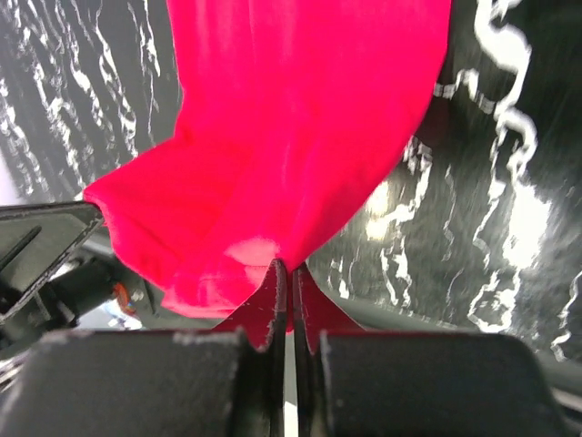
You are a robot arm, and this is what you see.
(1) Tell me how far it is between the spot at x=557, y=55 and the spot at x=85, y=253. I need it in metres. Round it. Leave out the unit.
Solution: 0.57
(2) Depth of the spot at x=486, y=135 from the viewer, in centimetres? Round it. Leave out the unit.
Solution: 19
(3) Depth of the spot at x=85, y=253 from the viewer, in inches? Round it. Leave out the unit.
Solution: 20
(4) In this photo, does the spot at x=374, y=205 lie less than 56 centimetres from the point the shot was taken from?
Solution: yep
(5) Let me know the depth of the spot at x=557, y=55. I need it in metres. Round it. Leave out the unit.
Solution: 0.16
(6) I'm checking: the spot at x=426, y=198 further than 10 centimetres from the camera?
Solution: yep
